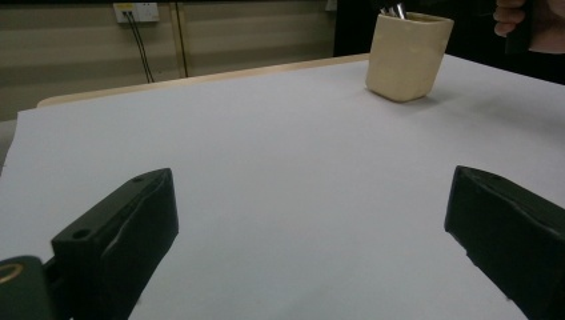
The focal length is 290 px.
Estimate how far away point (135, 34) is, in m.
1.274
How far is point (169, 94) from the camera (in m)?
0.412
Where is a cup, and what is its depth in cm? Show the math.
Pixel: (411, 40)
Opposite edges: (370, 50), (440, 63)
Span in the image = sqrt((440 - 370)^2 + (63 - 50)^2) = 71 px
Real span ≈ 9.7 cm
Depth = focal length * real span / span in the image = 290 * 9.7 / 71 = 39.6 cm
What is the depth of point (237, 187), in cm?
25.3
